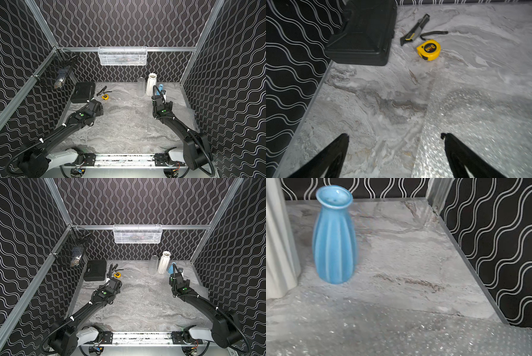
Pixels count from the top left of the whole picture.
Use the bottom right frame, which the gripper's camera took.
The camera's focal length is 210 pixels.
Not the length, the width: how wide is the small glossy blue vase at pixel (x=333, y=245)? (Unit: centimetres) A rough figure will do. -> Close to 5 centimetres.
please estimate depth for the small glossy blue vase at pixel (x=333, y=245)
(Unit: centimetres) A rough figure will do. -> I'd estimate 26 centimetres.
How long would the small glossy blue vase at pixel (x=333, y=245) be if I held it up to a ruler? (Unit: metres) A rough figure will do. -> I'd put the small glossy blue vase at pixel (x=333, y=245) at 0.12 metres.
